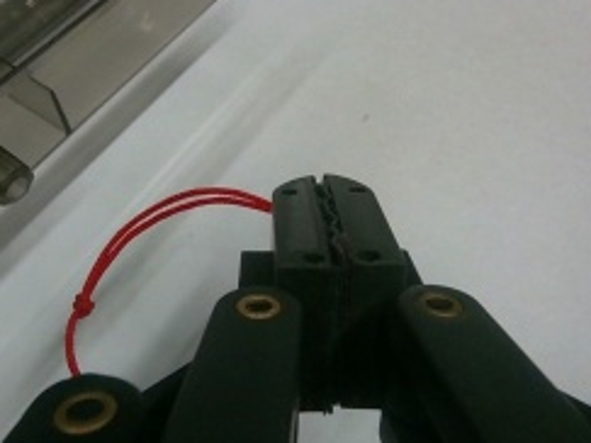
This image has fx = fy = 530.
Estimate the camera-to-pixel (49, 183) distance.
16.9 centimeters

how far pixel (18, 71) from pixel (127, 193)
6.3 centimeters

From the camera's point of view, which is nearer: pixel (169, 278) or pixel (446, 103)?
pixel (169, 278)

